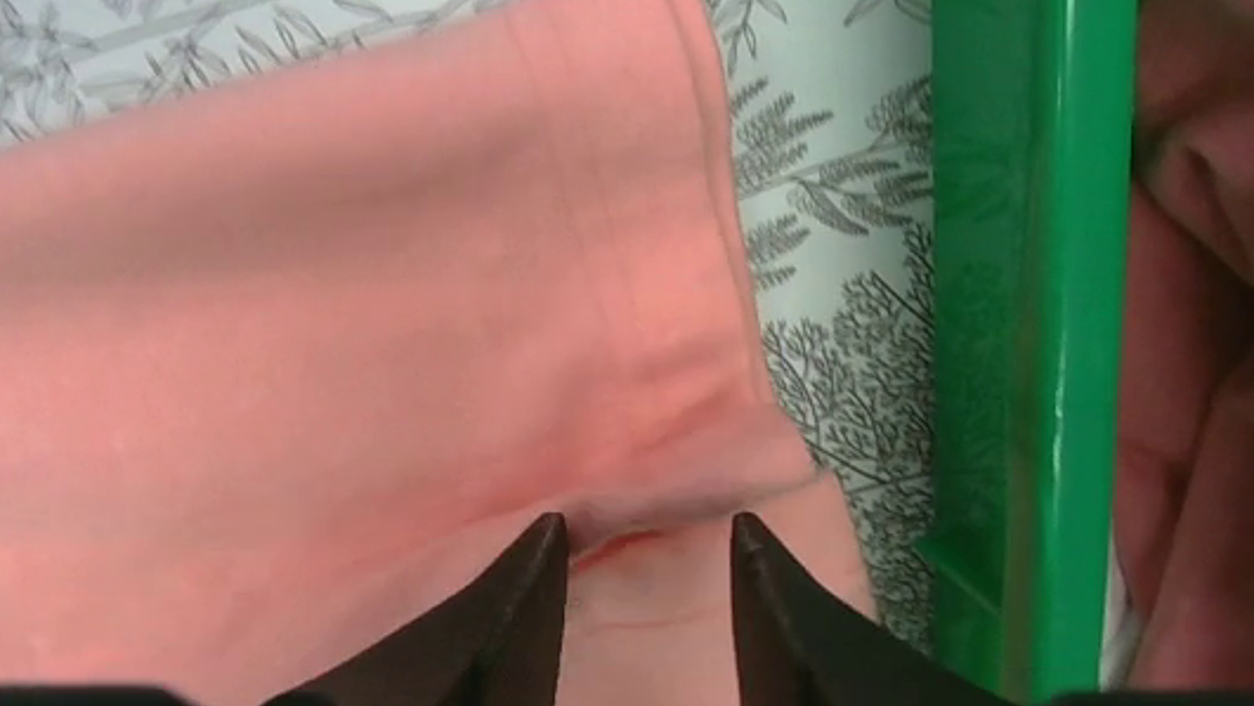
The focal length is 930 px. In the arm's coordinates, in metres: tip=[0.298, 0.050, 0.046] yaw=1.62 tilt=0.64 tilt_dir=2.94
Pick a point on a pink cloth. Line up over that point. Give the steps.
Pink cloth: pixel (263, 348)
Going straight down, the gripper lands at: (627, 493)
Offset right in the picture ≈ -0.061 m
Offset up in the picture ≈ 0.029 m
Picture right, in the arm's axes = (cos(yaw), sin(yaw)) = (cos(1.62), sin(1.62)) = (-0.049, 0.999)
Picture up, in the arm's axes = (-sin(yaw), cos(yaw)) = (-0.999, -0.049)
Move = offset right × picture right + offset up × picture up = -0.061 × (-0.049, 0.999) + 0.029 × (-0.999, -0.049) = (-0.026, -0.062) m
New position = tip + move = (0.298, 0.050) + (-0.026, -0.062) = (0.272, -0.012) m
Length of the move = √((-0.026)² + (-0.062)²) = 0.067 m
Lined up before the move (within 0.02 m)? 0.067 ≥ 0.02, so no
